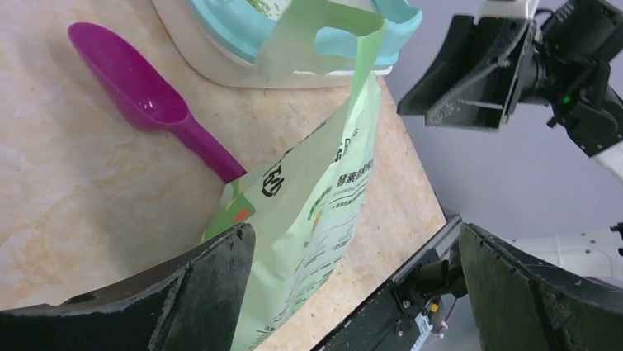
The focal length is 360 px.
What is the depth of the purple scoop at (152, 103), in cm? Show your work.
True span ≈ 5.9 cm
Edge pixels: (131, 124), (170, 86)
Span in pixels = √((170 - 131)² + (124 - 86)²) = 54 px
Distance from the camera = focal length × true span / span in pixels = 360 × 5.9 / 54 = 39.3 cm
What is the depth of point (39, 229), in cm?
29.3
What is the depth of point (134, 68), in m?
0.36
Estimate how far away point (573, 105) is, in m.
0.38
